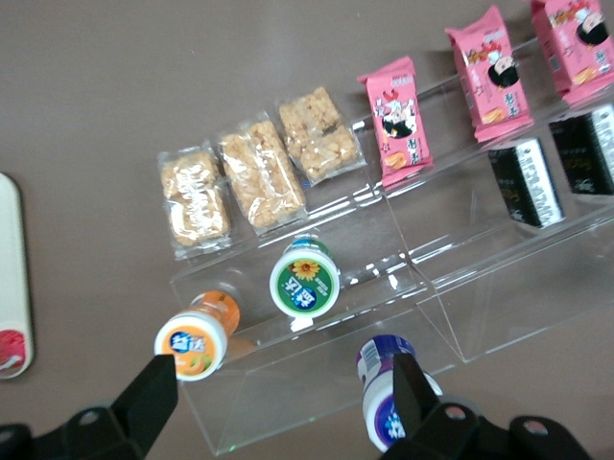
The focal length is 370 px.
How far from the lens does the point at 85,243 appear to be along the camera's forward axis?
462mm

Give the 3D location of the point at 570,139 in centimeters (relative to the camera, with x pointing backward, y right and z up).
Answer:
(-32.3, 22.8, 8.1)

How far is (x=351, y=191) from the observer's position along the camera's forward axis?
444mm

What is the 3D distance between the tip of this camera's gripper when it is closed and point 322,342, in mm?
325

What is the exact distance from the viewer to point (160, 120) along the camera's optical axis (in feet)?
1.455

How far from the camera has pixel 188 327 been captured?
0.293 m

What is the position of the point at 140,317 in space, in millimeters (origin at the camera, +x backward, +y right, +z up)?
(-471, -219, -112)

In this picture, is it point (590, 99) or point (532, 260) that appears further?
point (532, 260)

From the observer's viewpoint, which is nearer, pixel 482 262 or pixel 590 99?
pixel 590 99

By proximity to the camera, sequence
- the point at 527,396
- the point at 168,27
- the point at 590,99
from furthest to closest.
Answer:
the point at 527,396 → the point at 168,27 → the point at 590,99

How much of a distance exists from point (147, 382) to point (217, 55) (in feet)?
1.353

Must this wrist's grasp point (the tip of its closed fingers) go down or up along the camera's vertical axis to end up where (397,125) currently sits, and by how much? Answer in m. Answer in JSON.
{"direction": "up", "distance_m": 0.161}

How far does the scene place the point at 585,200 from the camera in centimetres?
33.8

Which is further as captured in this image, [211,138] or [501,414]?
[501,414]

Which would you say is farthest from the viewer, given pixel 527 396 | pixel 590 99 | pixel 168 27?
pixel 527 396

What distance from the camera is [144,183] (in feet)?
1.483

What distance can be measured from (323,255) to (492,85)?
25.2 cm

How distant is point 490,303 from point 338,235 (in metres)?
0.209

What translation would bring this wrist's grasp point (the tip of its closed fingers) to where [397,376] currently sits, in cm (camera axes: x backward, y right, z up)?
(2.5, 4.0, 0.2)

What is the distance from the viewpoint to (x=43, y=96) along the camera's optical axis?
443 millimetres

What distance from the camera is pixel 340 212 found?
447 millimetres

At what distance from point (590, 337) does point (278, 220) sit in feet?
1.373

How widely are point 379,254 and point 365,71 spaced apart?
21.9 centimetres

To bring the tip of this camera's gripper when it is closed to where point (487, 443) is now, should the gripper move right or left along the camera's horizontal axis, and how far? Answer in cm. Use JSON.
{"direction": "right", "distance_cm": 5.4}

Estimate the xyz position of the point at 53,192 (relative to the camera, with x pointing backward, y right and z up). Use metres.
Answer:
(-0.456, -0.321, 0.048)

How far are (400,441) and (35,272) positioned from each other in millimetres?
538

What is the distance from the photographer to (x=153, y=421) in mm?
120
